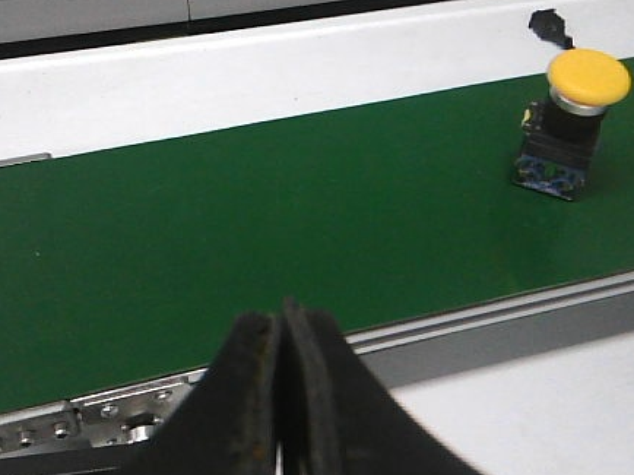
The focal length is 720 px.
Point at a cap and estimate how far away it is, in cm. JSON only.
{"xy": [586, 76], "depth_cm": 35.3}
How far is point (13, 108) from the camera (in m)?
0.54
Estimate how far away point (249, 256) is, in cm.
36.9
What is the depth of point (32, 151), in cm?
50.8
